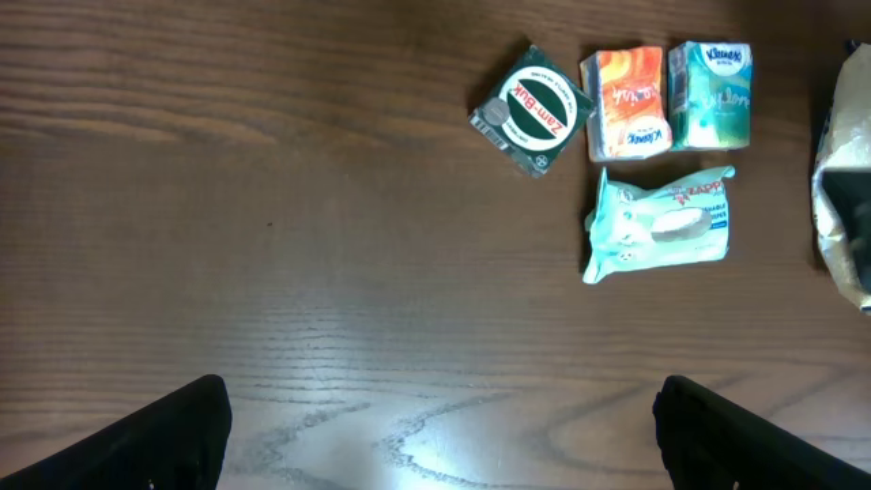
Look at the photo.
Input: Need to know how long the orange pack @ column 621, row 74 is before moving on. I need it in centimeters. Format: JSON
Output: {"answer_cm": 7.4}
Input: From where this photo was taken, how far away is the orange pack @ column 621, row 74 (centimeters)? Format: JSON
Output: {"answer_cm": 29.9}
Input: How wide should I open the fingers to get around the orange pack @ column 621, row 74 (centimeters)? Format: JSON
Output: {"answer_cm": 4.7}
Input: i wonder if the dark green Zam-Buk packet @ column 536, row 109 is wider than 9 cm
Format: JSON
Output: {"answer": false}
